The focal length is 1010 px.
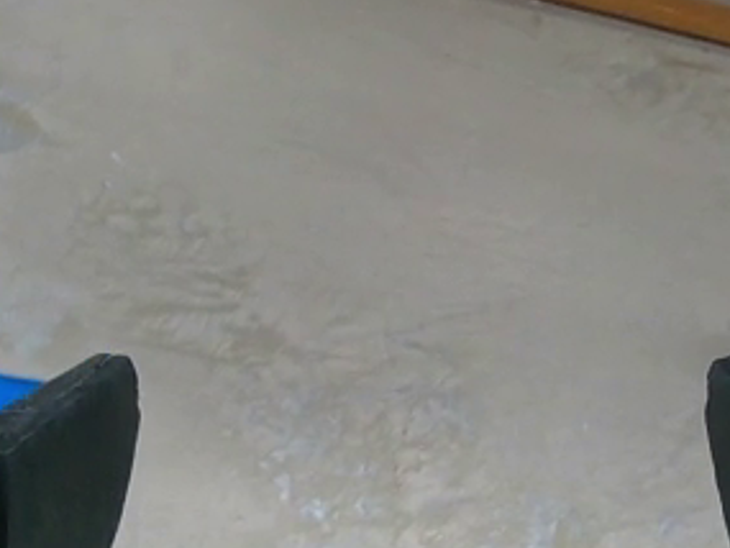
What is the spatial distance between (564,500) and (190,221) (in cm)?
18.1

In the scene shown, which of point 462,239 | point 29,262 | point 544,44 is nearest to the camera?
point 29,262

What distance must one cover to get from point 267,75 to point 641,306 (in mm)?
186

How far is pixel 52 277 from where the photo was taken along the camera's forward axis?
0.383m

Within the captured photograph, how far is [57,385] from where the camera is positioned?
13.2 centimetres

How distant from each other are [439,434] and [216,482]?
0.277 feet

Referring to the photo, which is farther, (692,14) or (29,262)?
(692,14)

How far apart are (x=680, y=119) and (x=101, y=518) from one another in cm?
38.4

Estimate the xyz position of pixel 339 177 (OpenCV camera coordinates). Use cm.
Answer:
(-1.0, -4.0, 41.9)

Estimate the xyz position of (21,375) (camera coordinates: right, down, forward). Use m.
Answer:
(-0.122, 0.036, 0.367)

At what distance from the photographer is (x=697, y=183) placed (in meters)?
0.446

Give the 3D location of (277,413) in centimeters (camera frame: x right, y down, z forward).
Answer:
(-3.2, 5.2, 37.6)

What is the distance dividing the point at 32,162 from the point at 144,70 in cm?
6.1

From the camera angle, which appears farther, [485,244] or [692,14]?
[692,14]

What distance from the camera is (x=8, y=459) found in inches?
4.19

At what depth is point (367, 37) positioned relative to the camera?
0.448 meters

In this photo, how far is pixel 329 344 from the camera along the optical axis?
39.0 cm

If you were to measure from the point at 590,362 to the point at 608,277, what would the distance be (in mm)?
40

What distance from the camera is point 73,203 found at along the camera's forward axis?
395mm

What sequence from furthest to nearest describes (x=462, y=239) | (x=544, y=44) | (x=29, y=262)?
(x=544, y=44) → (x=462, y=239) → (x=29, y=262)

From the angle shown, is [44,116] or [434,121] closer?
[44,116]

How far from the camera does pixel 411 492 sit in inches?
14.64

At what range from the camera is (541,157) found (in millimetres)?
438
